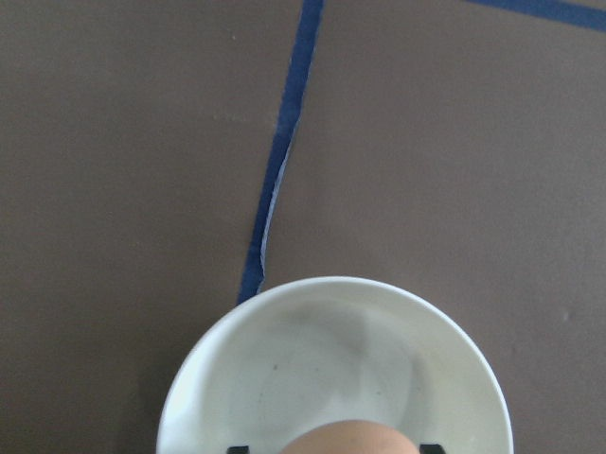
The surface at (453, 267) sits 20 cm from the camera.
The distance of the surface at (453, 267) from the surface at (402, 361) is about 5 cm.
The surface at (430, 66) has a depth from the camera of 21 cm.
